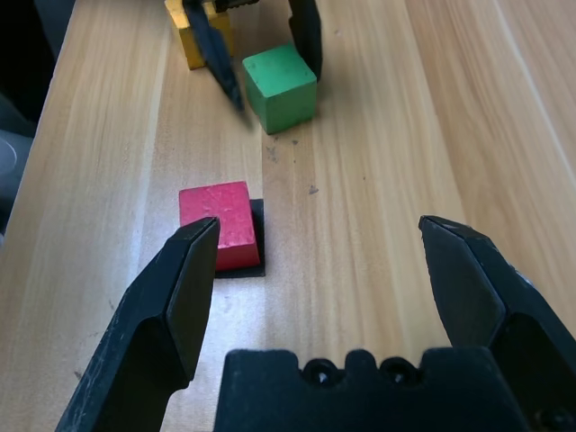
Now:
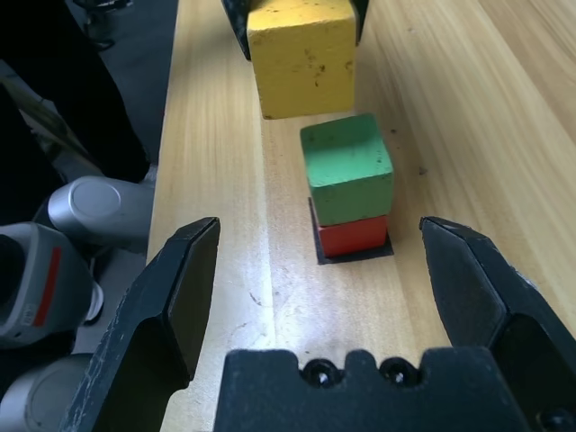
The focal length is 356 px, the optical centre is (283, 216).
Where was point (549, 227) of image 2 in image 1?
[415, 266]
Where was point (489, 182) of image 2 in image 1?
[374, 212]
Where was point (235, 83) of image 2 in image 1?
[143, 56]
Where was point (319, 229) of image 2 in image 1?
hidden
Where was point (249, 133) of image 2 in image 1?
[148, 119]
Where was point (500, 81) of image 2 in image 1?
[408, 108]
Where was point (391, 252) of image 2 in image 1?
[267, 273]
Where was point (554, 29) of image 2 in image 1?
[465, 65]
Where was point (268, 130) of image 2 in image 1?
[169, 120]
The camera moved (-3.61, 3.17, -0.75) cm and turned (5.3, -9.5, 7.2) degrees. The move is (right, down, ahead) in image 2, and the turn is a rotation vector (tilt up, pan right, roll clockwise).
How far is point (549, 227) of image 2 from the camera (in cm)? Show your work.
In image 1: (415, 266)
Lens distortion: small
Corrected for the turn = (415, 266) rotated by (-5.3, 9.5, -7.2) degrees = (498, 283)
Shift in y = 283 − 227 = 56 px
Pixels from centre = 283 − 216 = 67 px
Depth = (focal length × move down − pixels from centre × move ahead) ÷ shift = (356 × 3.17 − 67 × (-0.75)) ÷ 56 = (1128.52 − (-50.25)) ÷ 56 = 1178.77 ÷ 56 = 21.0 cm
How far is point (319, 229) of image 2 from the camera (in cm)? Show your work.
In image 1: hidden, so can't triangulate
Depth by eye ≈ 20.0 cm
